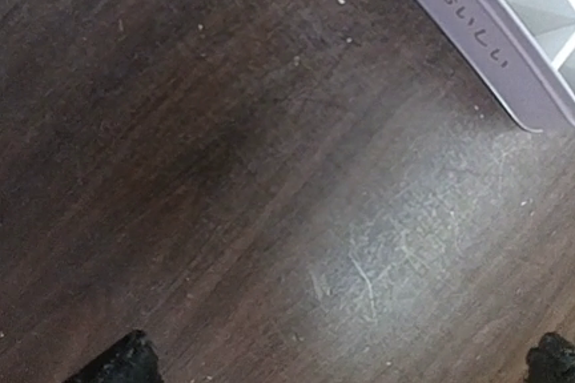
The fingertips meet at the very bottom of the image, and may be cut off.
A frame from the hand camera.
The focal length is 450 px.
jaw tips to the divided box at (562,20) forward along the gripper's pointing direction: 15.5 centimetres
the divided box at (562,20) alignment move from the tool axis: right by 11.5 centimetres and up by 5.4 centimetres
